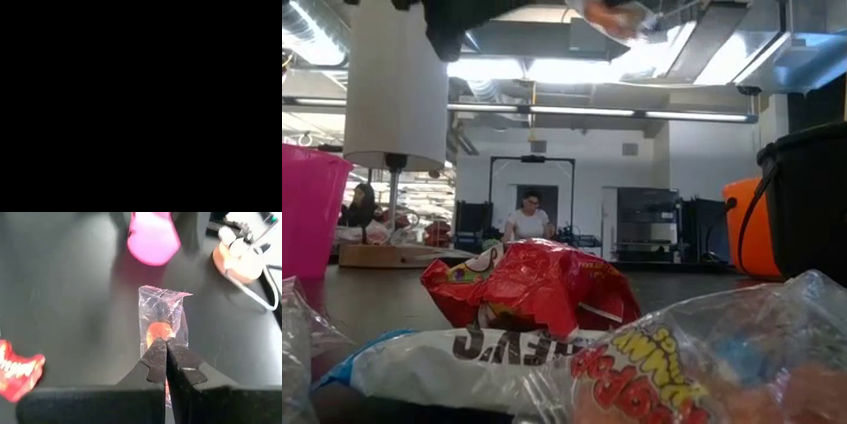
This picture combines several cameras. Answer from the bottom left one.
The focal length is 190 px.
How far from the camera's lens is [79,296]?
1.111ft

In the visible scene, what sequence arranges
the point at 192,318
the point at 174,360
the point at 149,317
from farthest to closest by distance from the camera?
the point at 192,318, the point at 149,317, the point at 174,360

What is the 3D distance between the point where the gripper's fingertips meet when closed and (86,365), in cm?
20.9

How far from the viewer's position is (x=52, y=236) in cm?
38.2

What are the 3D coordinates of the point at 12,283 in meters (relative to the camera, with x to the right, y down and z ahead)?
(-0.208, -0.055, 0.310)

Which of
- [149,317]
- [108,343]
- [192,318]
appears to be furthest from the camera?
[192,318]

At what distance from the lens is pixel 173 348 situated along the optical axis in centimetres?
8.8

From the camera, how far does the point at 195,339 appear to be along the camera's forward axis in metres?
0.373

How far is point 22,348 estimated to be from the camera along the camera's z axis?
27.2 cm

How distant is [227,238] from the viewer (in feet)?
1.620

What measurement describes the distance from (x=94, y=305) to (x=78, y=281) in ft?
0.183

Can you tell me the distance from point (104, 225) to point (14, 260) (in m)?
0.210

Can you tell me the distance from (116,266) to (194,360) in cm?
35.0

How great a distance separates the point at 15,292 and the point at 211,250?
48.4cm

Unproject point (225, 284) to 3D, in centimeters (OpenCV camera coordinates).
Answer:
(21.9, -8.6, 48.4)

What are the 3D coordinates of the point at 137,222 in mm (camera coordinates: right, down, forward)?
(-6, -179, 354)

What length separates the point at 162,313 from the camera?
11.7cm

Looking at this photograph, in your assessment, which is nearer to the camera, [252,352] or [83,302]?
[83,302]

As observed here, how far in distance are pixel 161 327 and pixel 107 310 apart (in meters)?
0.239

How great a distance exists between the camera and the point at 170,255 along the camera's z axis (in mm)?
427

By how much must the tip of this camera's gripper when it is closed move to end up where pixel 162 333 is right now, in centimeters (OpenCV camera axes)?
(0.0, -0.9, 0.6)

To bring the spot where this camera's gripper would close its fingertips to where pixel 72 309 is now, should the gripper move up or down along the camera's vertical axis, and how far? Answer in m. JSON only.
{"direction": "up", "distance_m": 0.032}

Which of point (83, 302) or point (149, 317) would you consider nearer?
point (149, 317)

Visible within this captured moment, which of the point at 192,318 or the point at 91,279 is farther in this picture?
the point at 192,318

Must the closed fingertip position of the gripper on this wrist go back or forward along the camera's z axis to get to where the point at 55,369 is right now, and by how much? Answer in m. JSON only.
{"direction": "forward", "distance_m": 0.164}

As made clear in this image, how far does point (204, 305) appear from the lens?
1.394ft

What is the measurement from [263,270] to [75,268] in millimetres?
506
